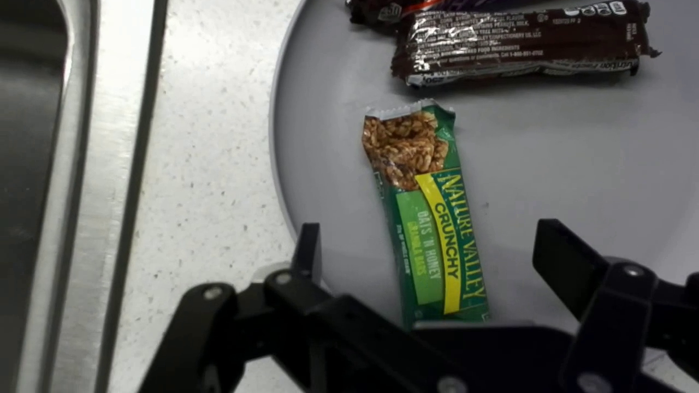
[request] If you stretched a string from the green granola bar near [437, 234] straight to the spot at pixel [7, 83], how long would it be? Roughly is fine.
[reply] 0.24m
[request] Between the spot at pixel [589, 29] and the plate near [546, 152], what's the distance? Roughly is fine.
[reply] 0.06m
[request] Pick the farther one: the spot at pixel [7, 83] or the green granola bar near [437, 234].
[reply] the spot at pixel [7, 83]
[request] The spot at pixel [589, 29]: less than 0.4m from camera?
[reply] yes
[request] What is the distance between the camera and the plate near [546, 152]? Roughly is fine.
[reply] 0.22m
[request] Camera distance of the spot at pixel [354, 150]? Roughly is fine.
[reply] 0.21m
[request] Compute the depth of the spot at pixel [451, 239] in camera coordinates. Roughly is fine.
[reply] 0.19m
